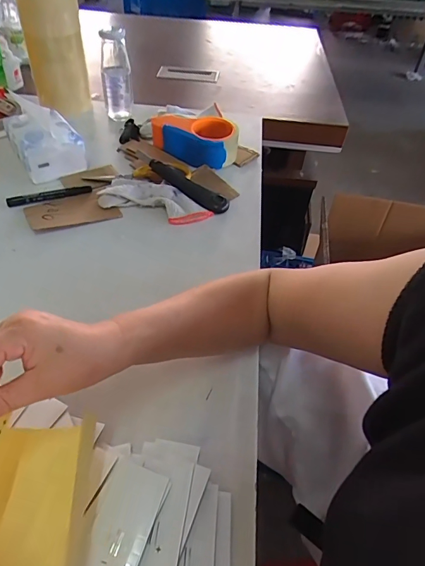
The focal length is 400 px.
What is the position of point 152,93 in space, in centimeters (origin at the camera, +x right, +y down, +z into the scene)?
(-15.2, -47.9, 100.7)

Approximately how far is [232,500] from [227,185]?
1.568ft

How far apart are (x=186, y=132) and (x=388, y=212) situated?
1.401 ft

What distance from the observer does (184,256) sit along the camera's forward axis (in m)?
0.58

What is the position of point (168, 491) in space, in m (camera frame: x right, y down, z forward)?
(-0.037, 0.174, 0.332)

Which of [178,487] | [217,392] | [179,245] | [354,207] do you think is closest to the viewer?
[178,487]

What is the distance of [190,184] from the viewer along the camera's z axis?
649 mm

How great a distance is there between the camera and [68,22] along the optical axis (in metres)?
0.75

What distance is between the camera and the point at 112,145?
0.76 metres

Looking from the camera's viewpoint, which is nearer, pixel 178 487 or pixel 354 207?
pixel 178 487

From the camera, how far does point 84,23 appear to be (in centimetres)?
130.9

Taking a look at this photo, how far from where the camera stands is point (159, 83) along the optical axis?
39.62 inches

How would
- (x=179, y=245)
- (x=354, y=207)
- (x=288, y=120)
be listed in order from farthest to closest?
(x=288, y=120), (x=354, y=207), (x=179, y=245)

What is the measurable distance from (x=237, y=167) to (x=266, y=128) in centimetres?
25.2

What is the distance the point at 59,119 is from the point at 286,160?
534 mm

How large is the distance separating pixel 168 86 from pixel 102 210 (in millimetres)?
533

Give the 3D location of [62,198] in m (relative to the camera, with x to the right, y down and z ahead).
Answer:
(-0.240, -0.134, 0.627)

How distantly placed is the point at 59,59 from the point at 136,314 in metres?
0.68

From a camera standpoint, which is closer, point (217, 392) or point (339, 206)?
point (217, 392)

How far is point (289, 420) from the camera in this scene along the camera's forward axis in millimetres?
477

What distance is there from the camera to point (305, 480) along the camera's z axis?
49.7 centimetres

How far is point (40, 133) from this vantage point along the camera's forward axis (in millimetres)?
635
